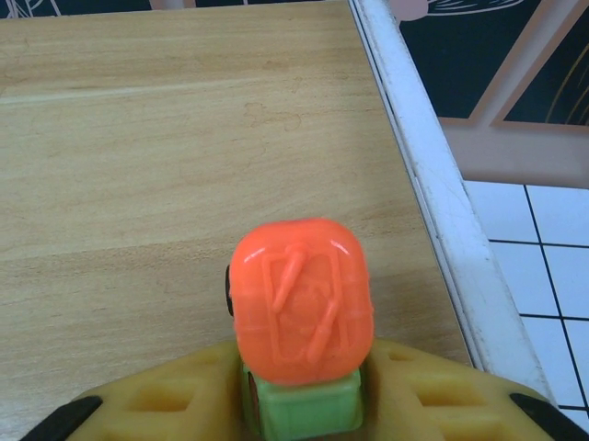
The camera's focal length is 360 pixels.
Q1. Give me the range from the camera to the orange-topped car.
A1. approx. 2.6 inches

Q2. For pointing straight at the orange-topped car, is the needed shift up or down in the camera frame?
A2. up

